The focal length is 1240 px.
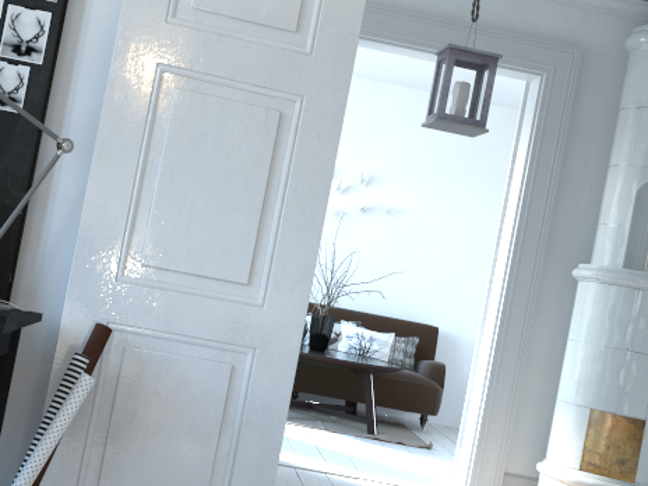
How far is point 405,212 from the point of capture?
10685 millimetres

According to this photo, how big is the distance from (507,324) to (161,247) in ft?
11.8

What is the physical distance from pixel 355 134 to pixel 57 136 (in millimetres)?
7439

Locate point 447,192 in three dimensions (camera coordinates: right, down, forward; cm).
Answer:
(106, -44, 1072)

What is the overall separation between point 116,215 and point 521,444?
12.8 ft

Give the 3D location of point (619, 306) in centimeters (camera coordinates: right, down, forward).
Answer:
(147, 32, 619)

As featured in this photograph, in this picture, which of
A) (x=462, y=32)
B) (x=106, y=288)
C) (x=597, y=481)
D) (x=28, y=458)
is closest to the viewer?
(x=28, y=458)

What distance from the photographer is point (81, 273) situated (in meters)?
3.32

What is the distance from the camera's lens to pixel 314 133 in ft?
11.4

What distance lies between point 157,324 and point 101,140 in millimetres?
523

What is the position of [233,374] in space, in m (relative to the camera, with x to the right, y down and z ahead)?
(-0.25, 0.37, 3.44)

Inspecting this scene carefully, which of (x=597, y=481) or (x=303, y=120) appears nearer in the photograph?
(x=303, y=120)

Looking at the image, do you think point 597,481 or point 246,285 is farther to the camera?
point 597,481

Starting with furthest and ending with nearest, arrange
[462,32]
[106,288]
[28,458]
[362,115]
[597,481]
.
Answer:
[362,115]
[462,32]
[597,481]
[106,288]
[28,458]

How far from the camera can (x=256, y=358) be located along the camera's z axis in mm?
3447

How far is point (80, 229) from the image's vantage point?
10.9 ft

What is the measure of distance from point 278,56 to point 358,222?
284 inches

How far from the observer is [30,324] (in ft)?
10.3

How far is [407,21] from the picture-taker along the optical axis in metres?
6.62

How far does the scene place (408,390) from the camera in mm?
9668

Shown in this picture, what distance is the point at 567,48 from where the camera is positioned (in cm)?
670

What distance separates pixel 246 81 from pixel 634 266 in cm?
345

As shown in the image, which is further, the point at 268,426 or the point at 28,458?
the point at 268,426
